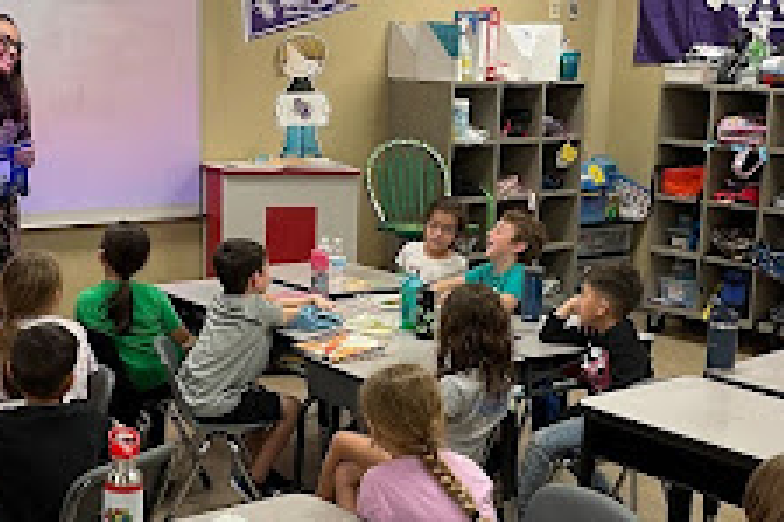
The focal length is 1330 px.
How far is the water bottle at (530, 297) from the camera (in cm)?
522.3
